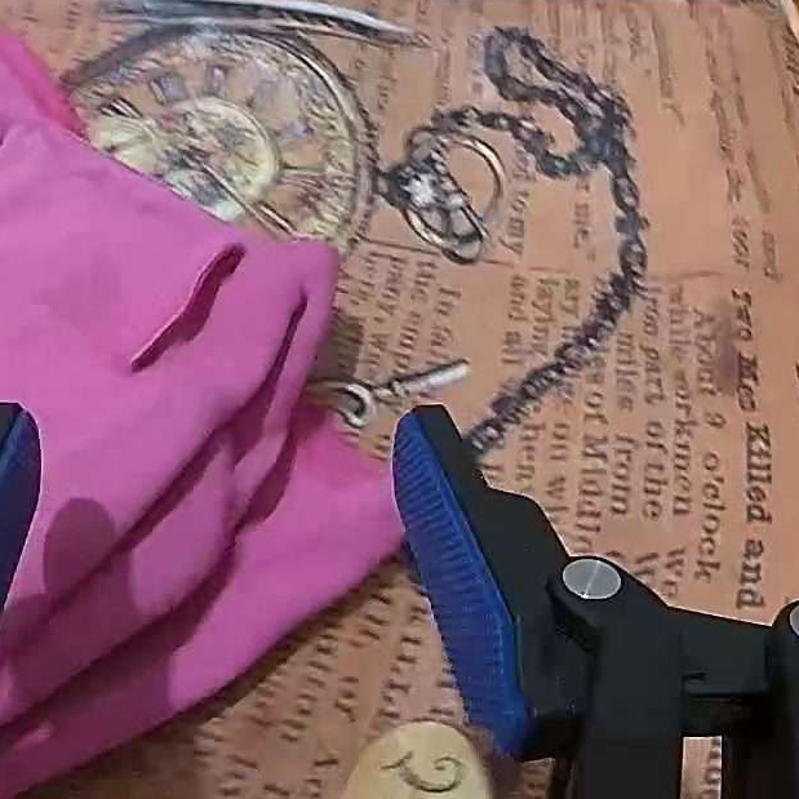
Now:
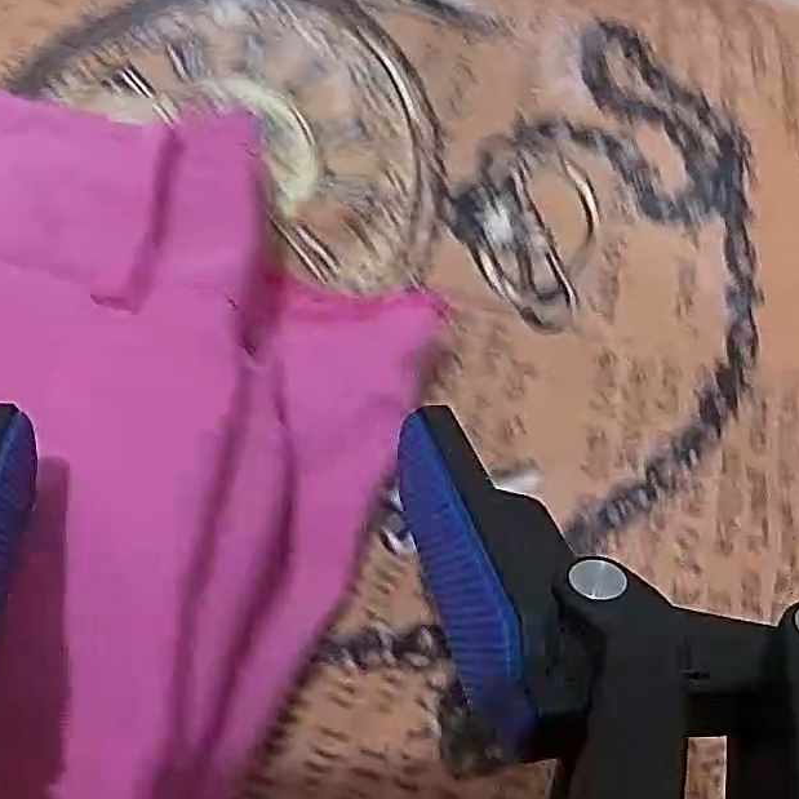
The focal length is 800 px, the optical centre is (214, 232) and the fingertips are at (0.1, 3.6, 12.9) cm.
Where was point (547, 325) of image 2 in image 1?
[467, 260]
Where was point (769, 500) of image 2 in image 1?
[663, 368]
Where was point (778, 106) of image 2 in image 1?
[654, 76]
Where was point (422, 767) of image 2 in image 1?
[394, 583]
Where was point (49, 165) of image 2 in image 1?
[56, 186]
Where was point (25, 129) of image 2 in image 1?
[32, 157]
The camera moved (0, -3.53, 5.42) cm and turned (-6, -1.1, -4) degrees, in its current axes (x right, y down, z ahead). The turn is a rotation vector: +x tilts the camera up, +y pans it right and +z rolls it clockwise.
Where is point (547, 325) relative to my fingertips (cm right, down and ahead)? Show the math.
In image 1: (467, 260)
Lens distortion: large, but it has little effect on this depth
With the camera's turn undone = (467, 260) rotated by (6, 1.1, 4) degrees = (485, 194)
Disparity in y = 194 - 325 = -131 px
Pixels from centre = 194 - 232 = -38 px
Depth = (focal length · move down - pixels from centre · move ahead) / disparity = (800 · (-3.53) - (-38) · 5.42) / (-131) = (-2824 - (-205.96)) / (-131) = -2618.04 / (-131) = 20.0 cm
Right of the camera ≈ 8.9 cm
Down from the camera ≈ 2.5 cm
Offset = (right, down, depth) - fingertips = (8.9, 2.5, 20.0) - (0.1, 3.6, 12.9) = (8.8, -1.1, 7.1) cm
Between the fingers? no
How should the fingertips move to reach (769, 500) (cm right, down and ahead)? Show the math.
In image 1: (663, 368)
Lens distortion: too large to triangulate
Depth ≈ 14.3 cm
Right of the camera ≈ 12.8 cm
Down from the camera ≈ 6.2 cm
Offset = (right, down, depth) - fingertips = (12.8, 6.2, 14.3) - (0.1, 3.6, 12.9) = (12.7, 2.6, 1.4) cm
Between the fingers? no
